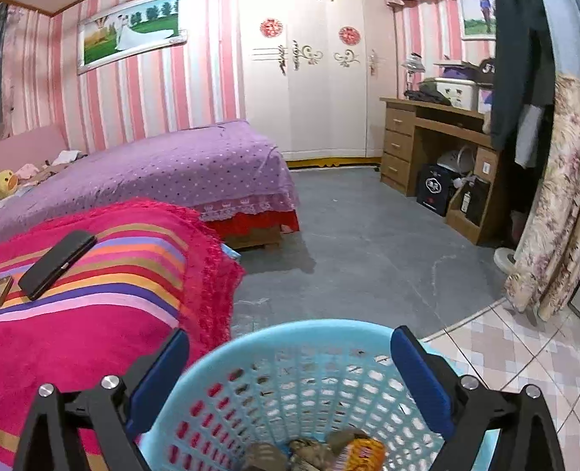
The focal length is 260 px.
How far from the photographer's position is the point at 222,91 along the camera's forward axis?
2.456 metres

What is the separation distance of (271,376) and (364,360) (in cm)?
8.8

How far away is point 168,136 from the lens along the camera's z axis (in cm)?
182.0

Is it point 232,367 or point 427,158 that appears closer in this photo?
point 232,367

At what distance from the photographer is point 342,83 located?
2154mm

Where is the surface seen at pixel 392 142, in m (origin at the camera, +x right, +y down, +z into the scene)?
(0.808, -0.752, 1.867)

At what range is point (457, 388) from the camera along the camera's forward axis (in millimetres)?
59

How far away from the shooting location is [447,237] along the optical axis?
129.8 centimetres

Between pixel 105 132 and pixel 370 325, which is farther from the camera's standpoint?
pixel 105 132

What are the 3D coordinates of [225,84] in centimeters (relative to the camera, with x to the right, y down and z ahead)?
(-68.9, -165.2, 242.6)

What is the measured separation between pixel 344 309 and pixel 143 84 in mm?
2904

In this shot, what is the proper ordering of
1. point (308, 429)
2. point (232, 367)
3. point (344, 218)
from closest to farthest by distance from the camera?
point (232, 367) → point (308, 429) → point (344, 218)

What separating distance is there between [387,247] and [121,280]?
1.194 m

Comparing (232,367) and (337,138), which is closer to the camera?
(232,367)

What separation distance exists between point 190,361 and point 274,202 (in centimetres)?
83.4

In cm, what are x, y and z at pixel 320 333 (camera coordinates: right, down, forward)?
(2.6, 8.3, 21.0)

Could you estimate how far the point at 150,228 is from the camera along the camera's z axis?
1.199ft

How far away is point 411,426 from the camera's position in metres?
0.184

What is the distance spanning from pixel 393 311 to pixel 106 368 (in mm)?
896

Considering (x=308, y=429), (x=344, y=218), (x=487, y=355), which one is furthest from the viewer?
(x=344, y=218)

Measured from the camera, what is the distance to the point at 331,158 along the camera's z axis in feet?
8.174

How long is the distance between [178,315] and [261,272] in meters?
0.803

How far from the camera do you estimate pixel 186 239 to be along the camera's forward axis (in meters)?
0.415
